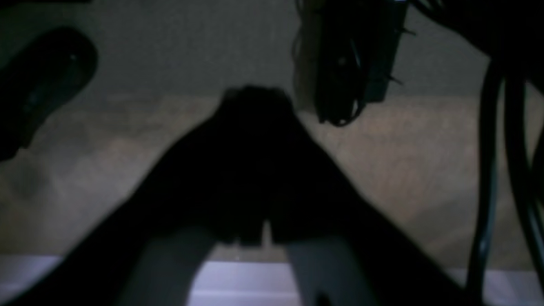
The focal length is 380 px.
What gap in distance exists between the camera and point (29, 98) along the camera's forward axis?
2.006ft

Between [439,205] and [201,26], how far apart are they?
65.5 centimetres

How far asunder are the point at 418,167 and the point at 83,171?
72.5cm

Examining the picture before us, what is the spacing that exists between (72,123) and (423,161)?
72.0 centimetres

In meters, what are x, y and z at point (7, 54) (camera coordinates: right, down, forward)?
(-0.477, -0.179, 0.636)

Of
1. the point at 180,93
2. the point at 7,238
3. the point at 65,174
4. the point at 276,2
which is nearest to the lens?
the point at 276,2

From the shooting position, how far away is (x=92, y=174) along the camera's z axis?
32.17 inches

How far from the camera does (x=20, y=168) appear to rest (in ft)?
2.66

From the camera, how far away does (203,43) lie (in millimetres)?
621

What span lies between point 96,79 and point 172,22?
0.19 m

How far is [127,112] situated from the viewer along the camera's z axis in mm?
713

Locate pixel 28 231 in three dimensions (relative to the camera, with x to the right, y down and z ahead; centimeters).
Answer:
(-64.5, 20.9, 95.8)

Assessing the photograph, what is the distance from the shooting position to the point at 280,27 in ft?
1.97

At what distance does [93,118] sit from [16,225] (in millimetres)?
456

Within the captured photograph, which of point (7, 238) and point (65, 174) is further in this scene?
point (7, 238)

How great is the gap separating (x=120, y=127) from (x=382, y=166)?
1.784 feet

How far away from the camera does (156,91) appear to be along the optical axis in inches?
26.79

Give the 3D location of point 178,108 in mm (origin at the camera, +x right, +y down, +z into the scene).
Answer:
(-179, -86, 705)

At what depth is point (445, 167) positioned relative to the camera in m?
0.81

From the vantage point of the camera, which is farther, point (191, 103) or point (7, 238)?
point (7, 238)

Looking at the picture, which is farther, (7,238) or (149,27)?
(7,238)

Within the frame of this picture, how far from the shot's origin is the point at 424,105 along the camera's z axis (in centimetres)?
70.7

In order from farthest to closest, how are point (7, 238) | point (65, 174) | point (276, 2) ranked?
point (7, 238) → point (65, 174) → point (276, 2)
